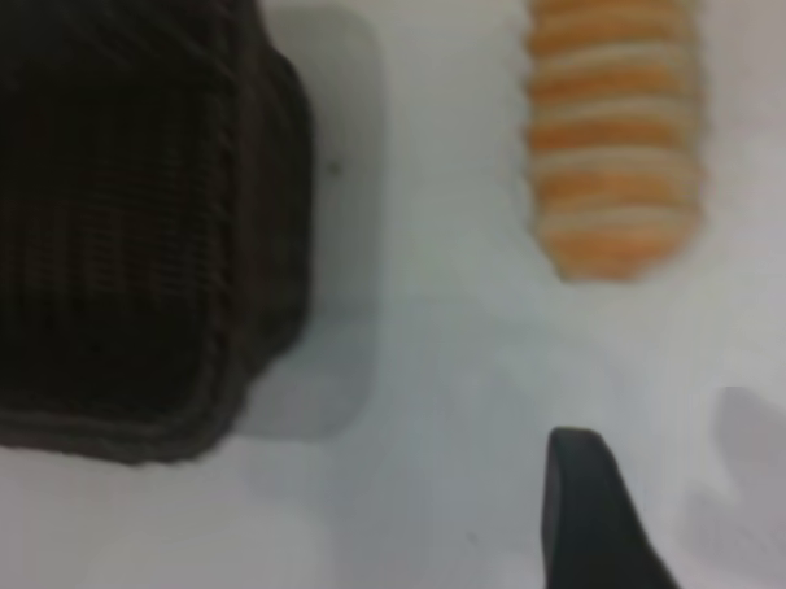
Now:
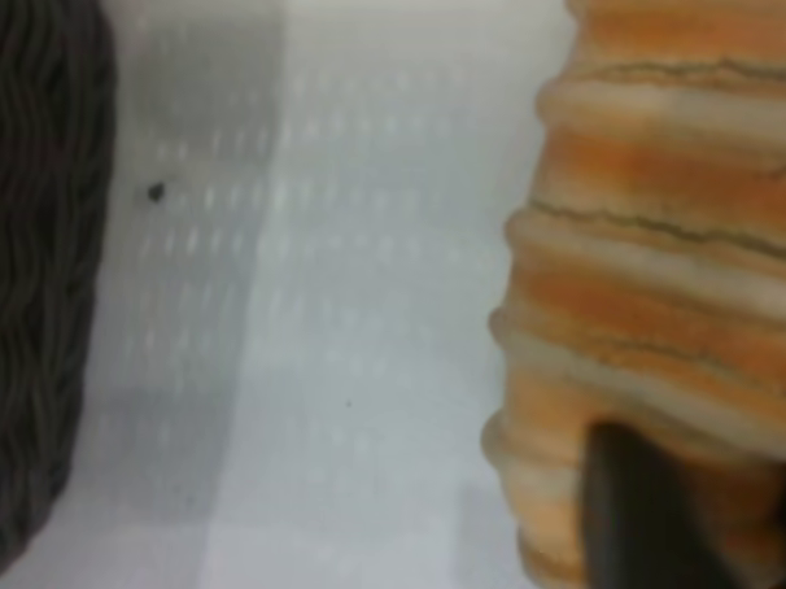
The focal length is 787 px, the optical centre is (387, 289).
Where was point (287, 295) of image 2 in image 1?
[400, 195]
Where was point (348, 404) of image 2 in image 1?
[434, 236]
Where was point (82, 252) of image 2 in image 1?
[308, 189]
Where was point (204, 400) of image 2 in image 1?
[367, 254]
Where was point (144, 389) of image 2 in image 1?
[338, 257]
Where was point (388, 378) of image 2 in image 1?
[450, 219]
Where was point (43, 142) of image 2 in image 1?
[296, 132]
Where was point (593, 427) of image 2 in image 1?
moved
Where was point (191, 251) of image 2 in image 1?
[354, 187]
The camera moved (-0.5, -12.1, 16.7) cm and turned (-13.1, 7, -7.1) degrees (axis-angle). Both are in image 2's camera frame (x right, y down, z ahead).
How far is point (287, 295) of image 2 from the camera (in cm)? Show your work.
Match in image 1: (400, 195)
Lens distortion: small
Without the rotation = (400, 195) rotated by (13.1, -7, 7.1) degrees = (325, 0)
Disparity in y = 0 - 295 = -295 px
Pixels from centre = 0 - 289 = -289 px
Depth = (focal length * move down - pixels from centre * move ahead) / disparity = (787 * (-12.1) - (-289) * 16.7) / (-295) = (-9522.7 - (-4826.3)) / (-295) = -4696.4 / (-295) = 15.9 cm
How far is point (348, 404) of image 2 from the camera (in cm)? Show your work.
Match in image 1: (434, 236)
Lens distortion: small
Without the rotation = (434, 236) rotated by (13.1, -7, 7.1) degrees = (355, 50)
Disparity in y = 50 - 404 = -354 px
Pixels from centre = 50 - 289 = -239 px
Depth = (focal length * move down - pixels from centre * move ahead) / disparity = (787 * (-12.1) - (-239) * 16.7) / (-354) = (-9522.7 - (-3991.3)) / (-354) = -5531.4 / (-354) = 15.6 cm
